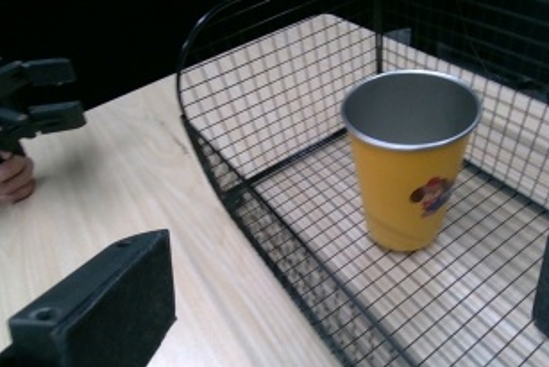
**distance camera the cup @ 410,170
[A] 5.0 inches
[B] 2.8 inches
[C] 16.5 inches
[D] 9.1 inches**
D

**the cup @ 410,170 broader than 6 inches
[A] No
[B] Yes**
A

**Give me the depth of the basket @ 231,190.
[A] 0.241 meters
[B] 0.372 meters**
B

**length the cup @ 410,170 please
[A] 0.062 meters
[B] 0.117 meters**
B

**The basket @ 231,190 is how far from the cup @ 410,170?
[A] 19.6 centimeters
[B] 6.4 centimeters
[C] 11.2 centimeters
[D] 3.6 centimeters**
A

